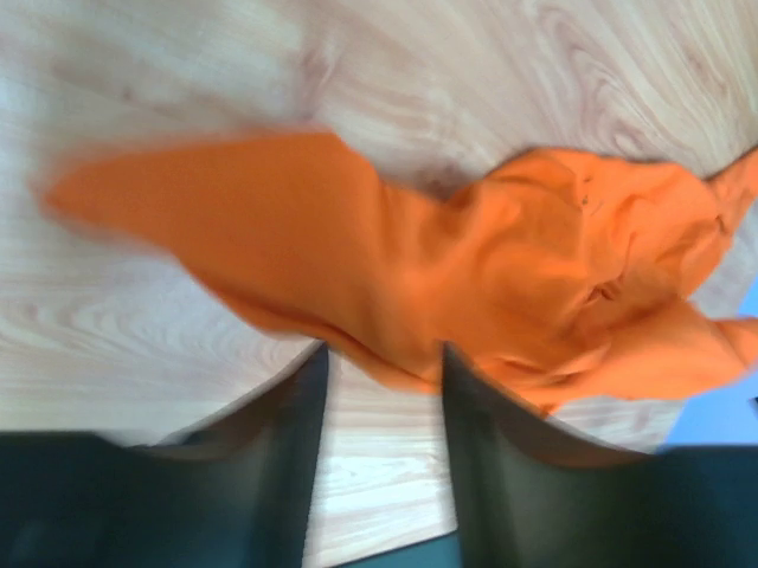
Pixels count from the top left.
### Determine if the cloth at x=474, y=262 is positioned left of the end effector. (Y/N)
N

### Along the gripper's forward direction, how far do the fingertips have left to the cloth at x=474, y=262, in meters?
0.102

